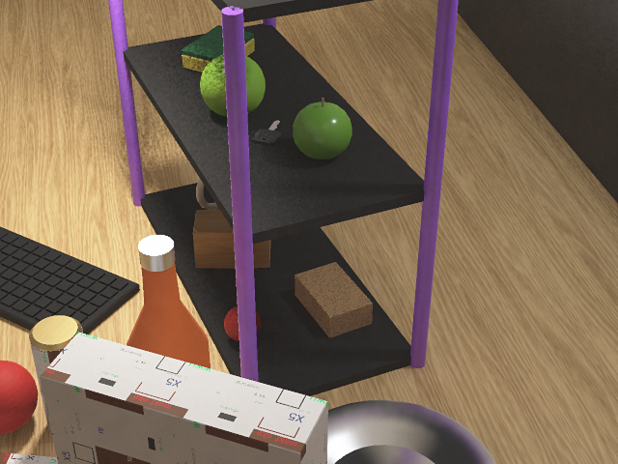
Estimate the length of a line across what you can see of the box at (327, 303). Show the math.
Real span ≈ 6.6 cm
Edge pixels: (312, 316), (354, 282)
Span in pixels = √((354 − 312)² + (316 − 282)²) = 54 px
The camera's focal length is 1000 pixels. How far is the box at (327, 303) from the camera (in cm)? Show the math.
Depth = focal length × real span / span in pixels = 1000 × 6.6 / 54 = 122.2 cm
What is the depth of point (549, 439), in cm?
107.2
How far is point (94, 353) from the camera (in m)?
0.762
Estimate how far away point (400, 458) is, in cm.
104.5
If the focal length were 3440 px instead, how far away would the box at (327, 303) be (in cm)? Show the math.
Depth = focal length × real span / span in pixels = 3440 × 6.6 / 54 = 420.4 cm
